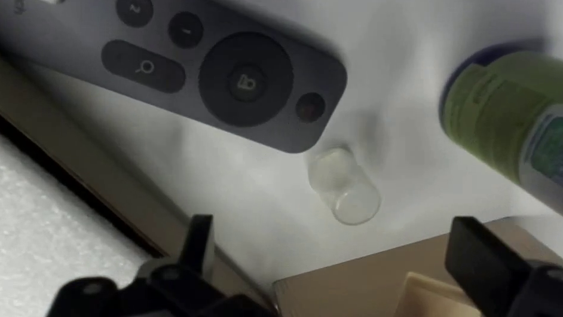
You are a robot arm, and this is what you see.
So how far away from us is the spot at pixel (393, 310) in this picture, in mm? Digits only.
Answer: 210
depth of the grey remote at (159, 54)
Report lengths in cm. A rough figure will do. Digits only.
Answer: 17
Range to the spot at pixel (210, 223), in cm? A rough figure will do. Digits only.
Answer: 15
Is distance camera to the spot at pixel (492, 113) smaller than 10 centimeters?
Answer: No
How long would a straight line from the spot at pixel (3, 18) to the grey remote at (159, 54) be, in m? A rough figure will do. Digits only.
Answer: 0.05
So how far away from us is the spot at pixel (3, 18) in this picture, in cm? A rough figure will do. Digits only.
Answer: 15
